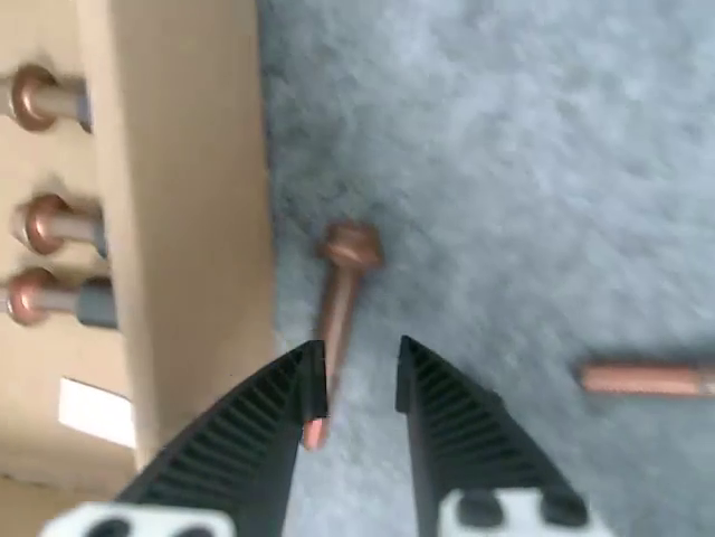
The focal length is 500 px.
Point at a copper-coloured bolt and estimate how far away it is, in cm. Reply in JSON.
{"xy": [43, 223], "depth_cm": 16.4}
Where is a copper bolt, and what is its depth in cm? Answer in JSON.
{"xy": [629, 379], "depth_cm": 13.6}
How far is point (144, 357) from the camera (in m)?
0.103
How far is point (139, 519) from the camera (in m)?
0.073
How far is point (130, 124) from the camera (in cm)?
9.5
